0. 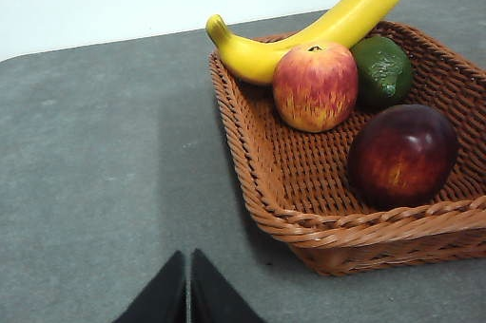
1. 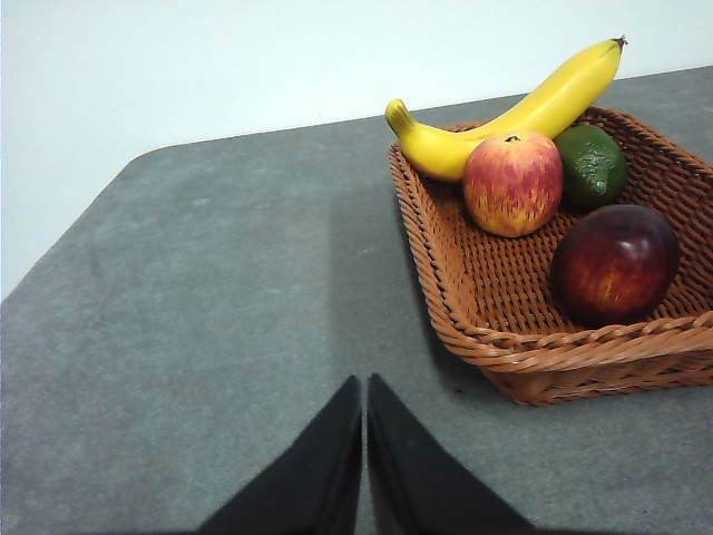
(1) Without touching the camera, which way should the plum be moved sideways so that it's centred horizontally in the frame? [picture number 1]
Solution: left
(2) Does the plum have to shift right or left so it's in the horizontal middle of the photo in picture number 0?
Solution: left
